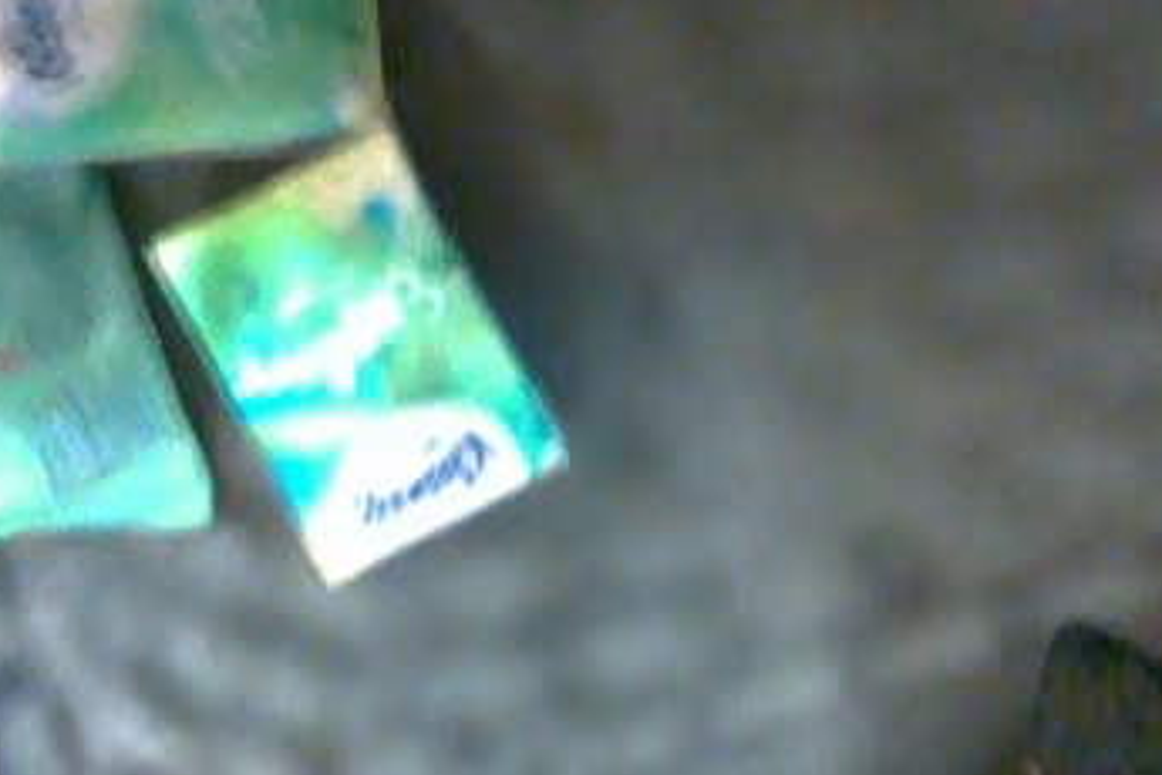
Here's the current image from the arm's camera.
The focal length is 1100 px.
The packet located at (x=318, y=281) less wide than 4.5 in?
Yep.
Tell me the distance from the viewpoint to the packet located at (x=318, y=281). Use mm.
206 mm.
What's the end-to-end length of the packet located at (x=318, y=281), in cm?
around 7.3 cm
